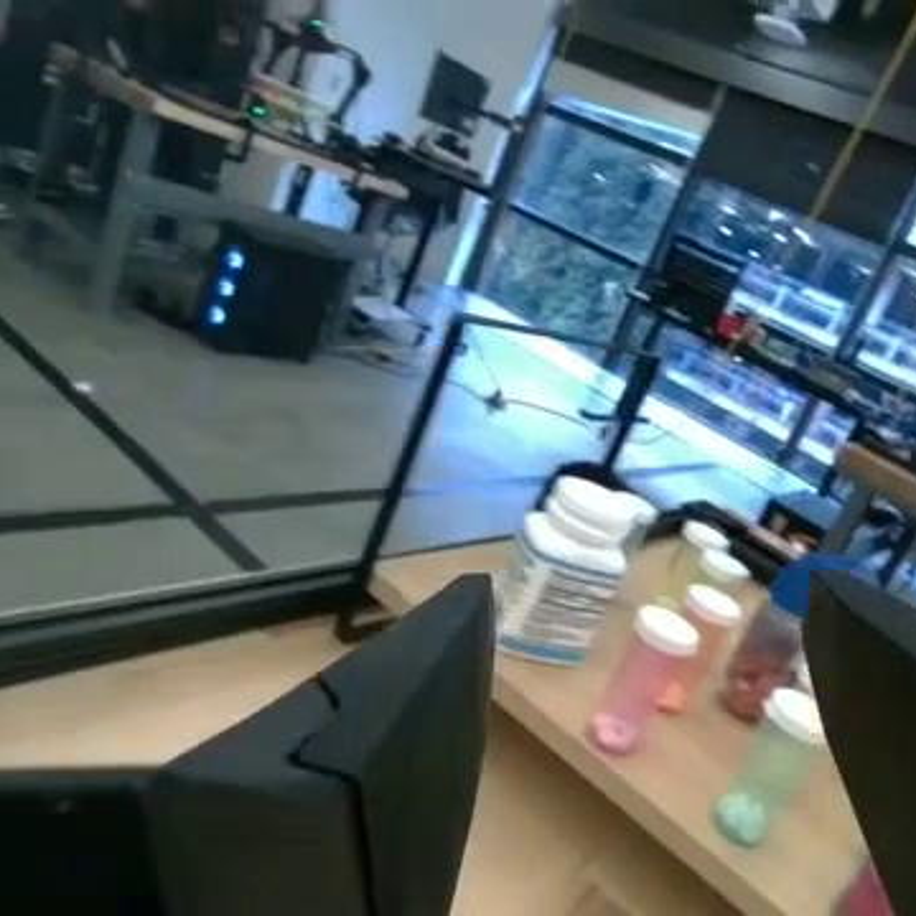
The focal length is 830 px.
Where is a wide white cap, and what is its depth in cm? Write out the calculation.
Position in the image: (662, 627)
Opposite edges: (636, 616), (697, 647)
Apparent size = sqrt((697 - 636)^2 + (647 - 616)^2) = 68 px
Physical size ≈ 2.8 cm
Distance = focal length * physical size / apparent size = 830 * 2.8 / 68 = 34.2 cm
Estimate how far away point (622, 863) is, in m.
0.357
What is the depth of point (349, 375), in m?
3.704
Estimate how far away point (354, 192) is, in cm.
369.1
